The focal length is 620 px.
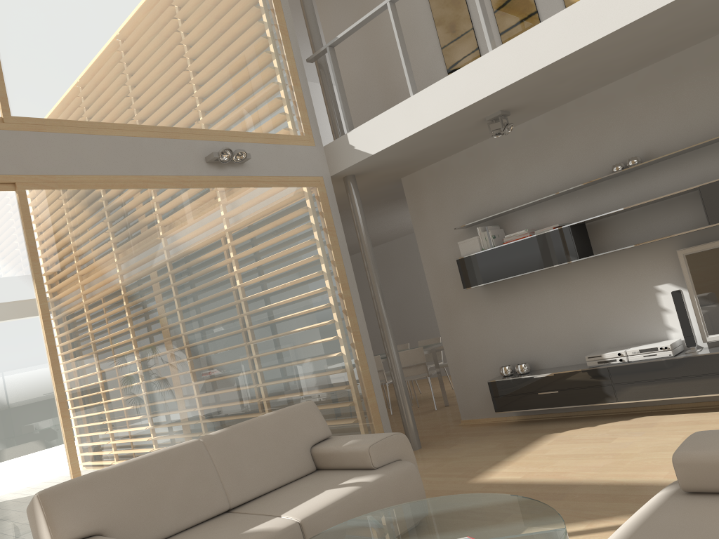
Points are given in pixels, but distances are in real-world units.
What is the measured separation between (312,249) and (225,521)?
2.78 meters

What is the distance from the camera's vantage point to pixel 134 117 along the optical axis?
465cm

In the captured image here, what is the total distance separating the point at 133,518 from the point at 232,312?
77.5 inches

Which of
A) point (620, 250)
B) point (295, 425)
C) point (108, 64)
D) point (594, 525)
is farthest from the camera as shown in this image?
point (620, 250)

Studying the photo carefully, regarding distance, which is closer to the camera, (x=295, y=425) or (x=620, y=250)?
(x=295, y=425)

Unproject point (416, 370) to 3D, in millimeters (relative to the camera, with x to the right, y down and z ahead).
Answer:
(724, 1299, 7972)

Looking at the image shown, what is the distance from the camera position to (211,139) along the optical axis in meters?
5.10

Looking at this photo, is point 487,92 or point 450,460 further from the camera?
point 450,460

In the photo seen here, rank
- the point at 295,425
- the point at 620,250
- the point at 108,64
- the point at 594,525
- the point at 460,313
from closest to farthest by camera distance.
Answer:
the point at 594,525 < the point at 295,425 < the point at 108,64 < the point at 620,250 < the point at 460,313

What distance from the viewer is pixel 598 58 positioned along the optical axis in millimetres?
4447

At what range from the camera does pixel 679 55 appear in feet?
15.6

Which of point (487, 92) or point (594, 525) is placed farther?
point (487, 92)

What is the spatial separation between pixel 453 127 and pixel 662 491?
3661mm

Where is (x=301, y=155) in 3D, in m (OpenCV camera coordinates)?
(-0.53, -1.05, 5.75)

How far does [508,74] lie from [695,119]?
4.90ft

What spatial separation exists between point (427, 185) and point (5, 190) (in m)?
3.94

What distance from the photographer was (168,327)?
4.46 meters

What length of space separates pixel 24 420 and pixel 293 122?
3.37m

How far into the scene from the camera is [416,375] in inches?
323

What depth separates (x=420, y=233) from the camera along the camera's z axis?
6656 millimetres

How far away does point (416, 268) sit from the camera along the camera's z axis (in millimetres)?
11631

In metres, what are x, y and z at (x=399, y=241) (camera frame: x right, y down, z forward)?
(0.76, -0.53, 11.86)

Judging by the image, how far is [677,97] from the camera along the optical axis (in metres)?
4.79
